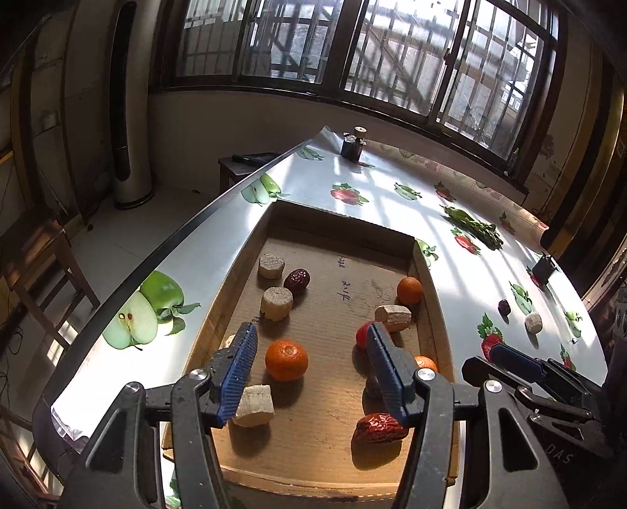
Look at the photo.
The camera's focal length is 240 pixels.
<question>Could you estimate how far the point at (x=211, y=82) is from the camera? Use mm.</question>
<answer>1187</answer>
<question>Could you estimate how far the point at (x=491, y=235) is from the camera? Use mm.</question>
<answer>451</answer>
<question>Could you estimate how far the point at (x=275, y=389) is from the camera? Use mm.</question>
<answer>170</answer>
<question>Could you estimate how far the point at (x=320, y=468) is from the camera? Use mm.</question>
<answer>128</answer>
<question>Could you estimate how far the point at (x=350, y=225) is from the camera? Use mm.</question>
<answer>313</answer>
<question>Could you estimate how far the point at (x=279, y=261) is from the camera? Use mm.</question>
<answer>250</answer>
